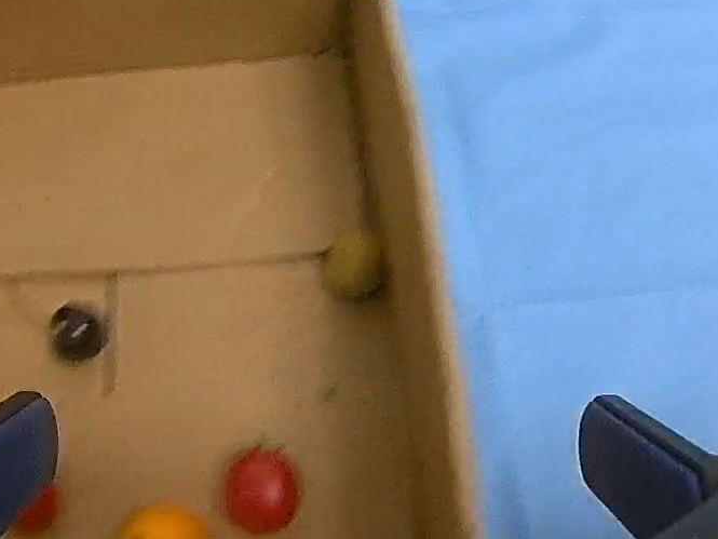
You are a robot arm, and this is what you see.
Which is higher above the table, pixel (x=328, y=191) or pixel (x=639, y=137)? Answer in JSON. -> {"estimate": "pixel (x=328, y=191)"}
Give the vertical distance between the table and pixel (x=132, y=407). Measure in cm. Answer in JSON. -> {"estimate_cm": 3.1}
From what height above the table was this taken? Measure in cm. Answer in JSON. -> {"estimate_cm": 36.6}
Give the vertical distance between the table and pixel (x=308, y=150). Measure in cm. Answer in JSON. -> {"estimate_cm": 3.0}
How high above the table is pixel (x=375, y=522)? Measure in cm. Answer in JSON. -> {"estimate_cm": 3.4}
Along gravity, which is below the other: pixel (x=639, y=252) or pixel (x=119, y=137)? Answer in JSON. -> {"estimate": "pixel (x=639, y=252)"}
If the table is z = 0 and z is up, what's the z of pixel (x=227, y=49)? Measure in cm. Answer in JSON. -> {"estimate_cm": 4.1}
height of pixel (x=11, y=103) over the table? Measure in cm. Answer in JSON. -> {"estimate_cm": 3.5}
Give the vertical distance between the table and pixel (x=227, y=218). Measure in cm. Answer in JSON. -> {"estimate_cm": 3.0}
